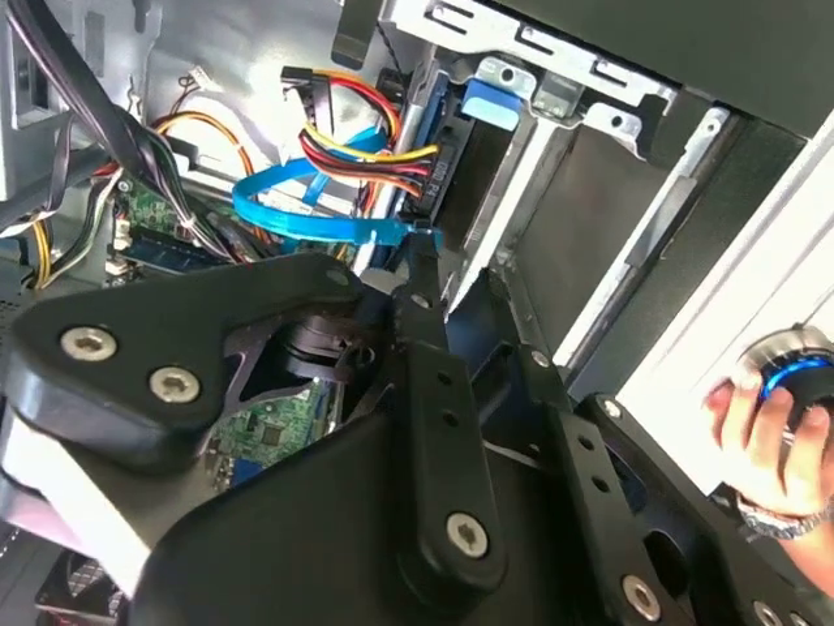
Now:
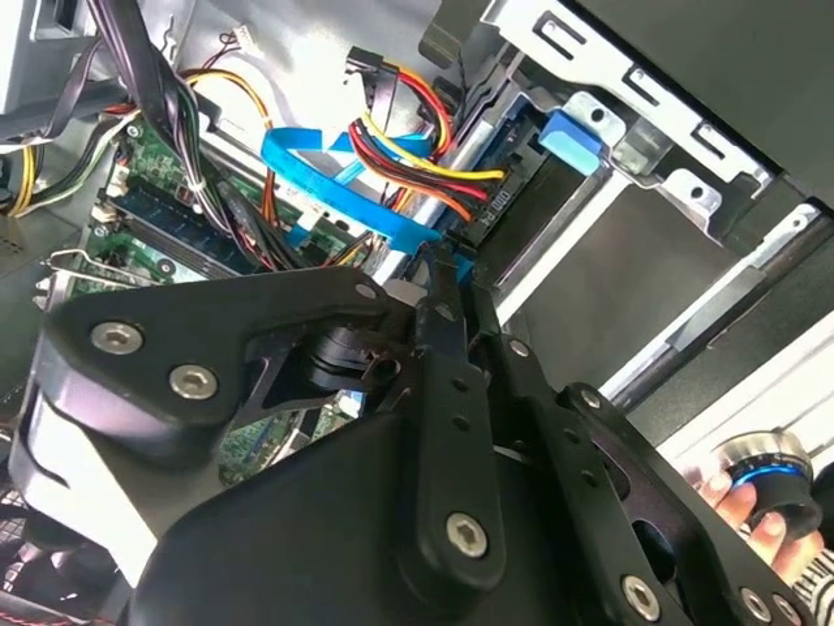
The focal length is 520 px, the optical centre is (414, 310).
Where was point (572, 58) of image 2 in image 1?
[466, 32]
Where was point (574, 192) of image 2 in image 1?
[508, 147]
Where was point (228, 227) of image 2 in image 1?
[226, 252]
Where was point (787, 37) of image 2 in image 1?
out of view
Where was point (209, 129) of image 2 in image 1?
[190, 168]
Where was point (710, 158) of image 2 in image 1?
[614, 88]
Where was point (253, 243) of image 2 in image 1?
[251, 261]
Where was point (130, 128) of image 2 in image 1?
[121, 184]
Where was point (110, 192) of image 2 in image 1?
[117, 246]
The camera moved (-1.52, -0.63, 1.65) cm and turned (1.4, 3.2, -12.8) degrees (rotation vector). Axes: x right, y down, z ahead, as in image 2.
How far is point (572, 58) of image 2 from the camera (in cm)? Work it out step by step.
In image 1: (466, 32)
Lens distortion: small
Corrected for the turn = (466, 32) rotated by (-1.4, -3.2, 12.8) degrees = (494, 65)
Disparity in x = 494 - 572 = -78 px
Pixels from centre = 494 - 414 = 80 px
Depth = (focal length × move right - pixels from centre × move ahead) / disparity = (520 × (-1.52) - 80 × 1.65) / (-78) = (-790.4 - 132) / (-78) = -922.4 / (-78) = 11.8 cm
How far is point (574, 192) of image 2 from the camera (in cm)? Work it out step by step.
In image 1: (508, 147)
Lens distortion: small
Corrected for the turn = (508, 147) rotated by (-1.4, -3.2, 12.8) degrees = (510, 184)
Disparity in x = 510 - 574 = -64 px
Pixels from centre = 510 - 414 = 96 px
Depth = (focal length × move right - pixels from centre × move ahead) / disparity = (520 × (-1.52) - 96 × 1.65) / (-64) = (-790.4 - 158.4) / (-64) = -948.8 / (-64) = 14.8 cm
